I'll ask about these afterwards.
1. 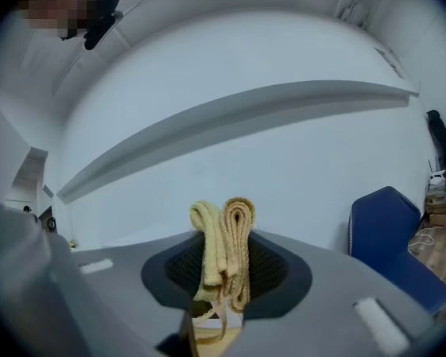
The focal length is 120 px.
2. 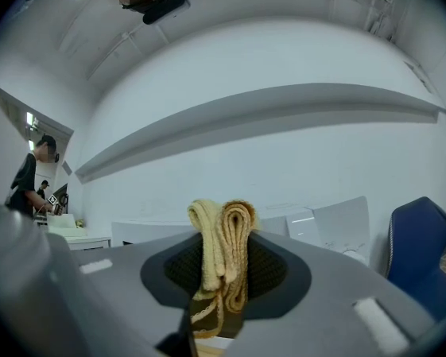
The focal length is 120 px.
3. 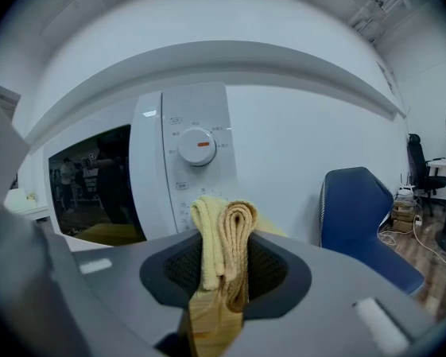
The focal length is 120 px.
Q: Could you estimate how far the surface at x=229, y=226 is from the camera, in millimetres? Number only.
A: 90
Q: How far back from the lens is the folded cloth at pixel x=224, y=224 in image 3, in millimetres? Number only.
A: 92
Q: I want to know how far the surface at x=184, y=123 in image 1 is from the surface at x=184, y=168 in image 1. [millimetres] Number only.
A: 255
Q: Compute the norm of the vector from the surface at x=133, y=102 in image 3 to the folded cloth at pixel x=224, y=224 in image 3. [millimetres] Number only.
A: 178
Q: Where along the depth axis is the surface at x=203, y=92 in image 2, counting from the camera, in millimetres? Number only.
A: 537
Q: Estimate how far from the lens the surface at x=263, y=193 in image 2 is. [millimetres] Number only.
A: 527
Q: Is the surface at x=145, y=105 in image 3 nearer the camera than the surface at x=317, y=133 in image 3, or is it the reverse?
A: surface at x=145, y=105 in image 3
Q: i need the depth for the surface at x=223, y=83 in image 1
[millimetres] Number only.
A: 500
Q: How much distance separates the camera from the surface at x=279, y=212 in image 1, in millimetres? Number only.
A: 564
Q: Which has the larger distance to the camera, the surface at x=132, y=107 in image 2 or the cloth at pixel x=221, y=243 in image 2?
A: surface at x=132, y=107 in image 2
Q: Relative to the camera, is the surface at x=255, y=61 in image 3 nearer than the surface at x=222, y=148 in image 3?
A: no
